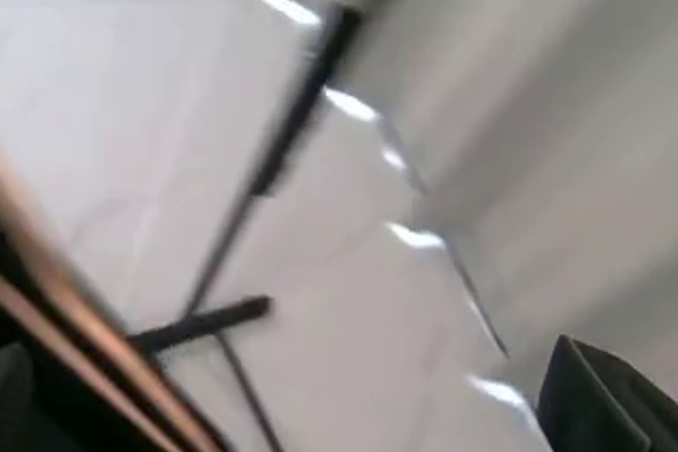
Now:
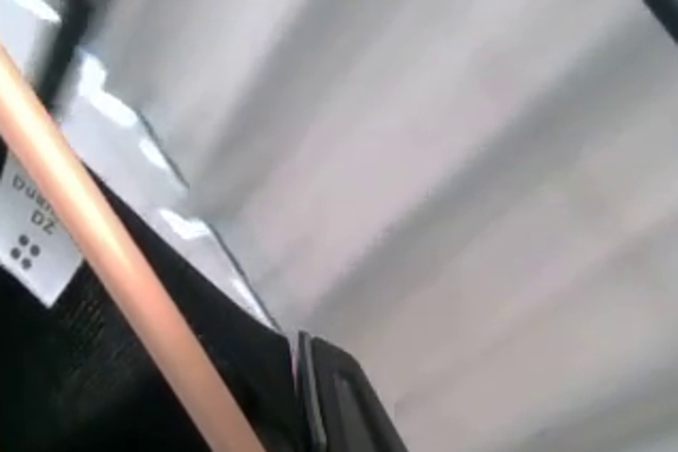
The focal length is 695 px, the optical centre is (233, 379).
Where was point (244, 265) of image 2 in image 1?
[475, 281]
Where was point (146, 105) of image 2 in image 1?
[390, 108]
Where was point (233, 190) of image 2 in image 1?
[473, 201]
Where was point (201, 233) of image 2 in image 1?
[433, 244]
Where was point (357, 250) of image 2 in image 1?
[610, 276]
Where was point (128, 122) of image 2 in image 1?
[369, 126]
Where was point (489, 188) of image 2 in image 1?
out of view
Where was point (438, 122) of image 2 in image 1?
out of view
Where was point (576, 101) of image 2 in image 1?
out of view
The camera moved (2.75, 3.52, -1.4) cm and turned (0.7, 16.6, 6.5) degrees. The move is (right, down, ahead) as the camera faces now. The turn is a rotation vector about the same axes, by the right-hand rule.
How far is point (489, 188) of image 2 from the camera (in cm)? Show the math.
Same point in image 1: out of view, so can't triangulate
Depth by eye ≈ 116.5 cm
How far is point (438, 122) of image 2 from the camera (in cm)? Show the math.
Same point in image 1: out of view, so can't triangulate
Depth by eye ≈ 120.0 cm
